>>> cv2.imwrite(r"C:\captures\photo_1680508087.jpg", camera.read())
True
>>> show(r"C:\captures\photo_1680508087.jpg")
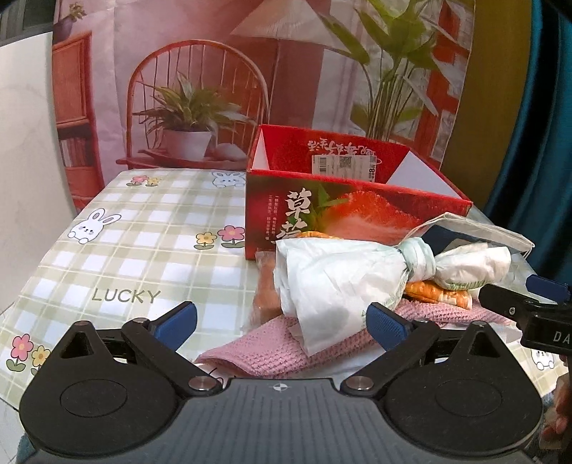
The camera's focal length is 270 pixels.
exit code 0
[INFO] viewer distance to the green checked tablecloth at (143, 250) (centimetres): 33.5
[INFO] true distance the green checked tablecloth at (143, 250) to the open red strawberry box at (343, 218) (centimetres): 26.7
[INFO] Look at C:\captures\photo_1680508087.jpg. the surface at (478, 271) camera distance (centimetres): 19.7
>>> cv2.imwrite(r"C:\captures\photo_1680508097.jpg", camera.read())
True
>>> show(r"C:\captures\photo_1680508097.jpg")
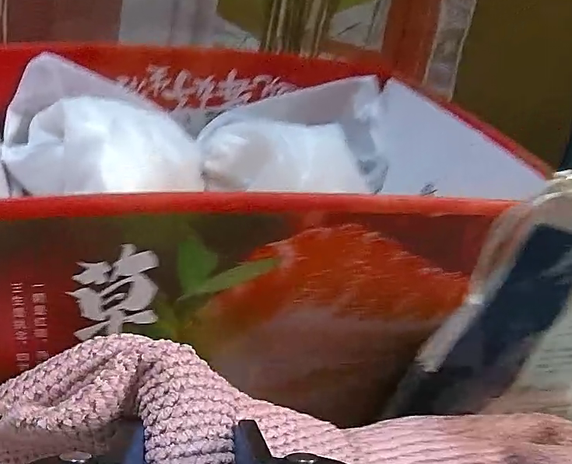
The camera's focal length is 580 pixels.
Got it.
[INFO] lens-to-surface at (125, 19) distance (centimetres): 50.6
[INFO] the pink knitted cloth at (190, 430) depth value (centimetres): 12.8
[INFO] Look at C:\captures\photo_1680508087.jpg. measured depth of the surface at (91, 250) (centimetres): 31.7
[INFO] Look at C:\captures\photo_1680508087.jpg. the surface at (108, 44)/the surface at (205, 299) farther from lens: surface at (108, 44)
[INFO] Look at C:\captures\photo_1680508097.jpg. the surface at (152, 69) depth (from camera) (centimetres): 35.9
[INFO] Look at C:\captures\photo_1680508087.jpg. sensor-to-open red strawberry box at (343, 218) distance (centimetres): 31.2
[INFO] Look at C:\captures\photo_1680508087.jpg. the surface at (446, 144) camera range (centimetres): 61.3
